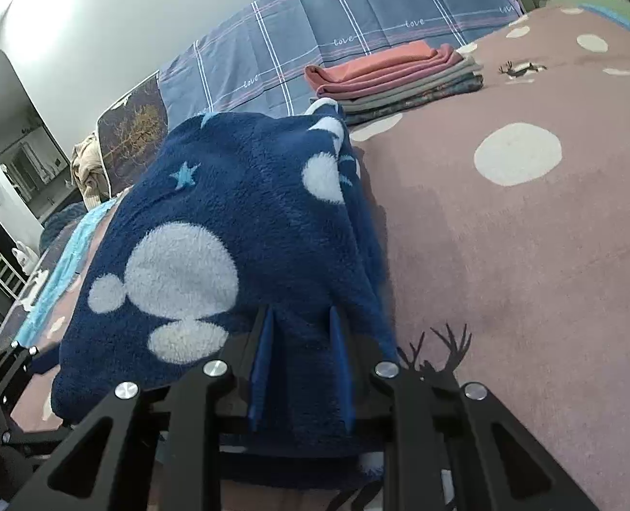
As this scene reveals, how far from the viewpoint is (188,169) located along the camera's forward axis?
18.4cm

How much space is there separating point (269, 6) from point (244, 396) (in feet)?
3.94

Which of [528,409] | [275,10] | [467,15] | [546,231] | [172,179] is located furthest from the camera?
[275,10]

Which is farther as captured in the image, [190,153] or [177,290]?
[190,153]

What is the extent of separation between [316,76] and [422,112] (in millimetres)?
140

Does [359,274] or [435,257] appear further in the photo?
[435,257]

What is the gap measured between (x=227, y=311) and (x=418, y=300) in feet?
0.30

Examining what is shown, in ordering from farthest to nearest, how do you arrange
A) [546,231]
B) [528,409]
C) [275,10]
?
[275,10]
[546,231]
[528,409]

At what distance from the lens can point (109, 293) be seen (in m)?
0.13

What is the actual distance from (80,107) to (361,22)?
1.60m

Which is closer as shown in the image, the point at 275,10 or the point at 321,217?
the point at 321,217

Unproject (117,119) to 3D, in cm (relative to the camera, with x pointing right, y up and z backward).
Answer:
(-95.1, 64.7, -108.7)

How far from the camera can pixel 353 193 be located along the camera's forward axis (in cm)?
16.3

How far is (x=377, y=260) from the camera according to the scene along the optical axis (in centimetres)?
15.3

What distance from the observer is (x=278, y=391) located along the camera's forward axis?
0.10m

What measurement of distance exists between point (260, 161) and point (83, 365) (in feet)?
0.47

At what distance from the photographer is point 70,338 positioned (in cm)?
10.4

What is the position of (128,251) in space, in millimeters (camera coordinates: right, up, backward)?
(-105, 1, -143)

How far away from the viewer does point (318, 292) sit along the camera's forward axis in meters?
0.12

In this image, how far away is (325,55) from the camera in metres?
0.79

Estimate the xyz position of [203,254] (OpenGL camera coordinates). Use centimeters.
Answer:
(-5.2, 0.0, -13.1)

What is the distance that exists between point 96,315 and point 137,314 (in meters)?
0.03

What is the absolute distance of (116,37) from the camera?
917mm
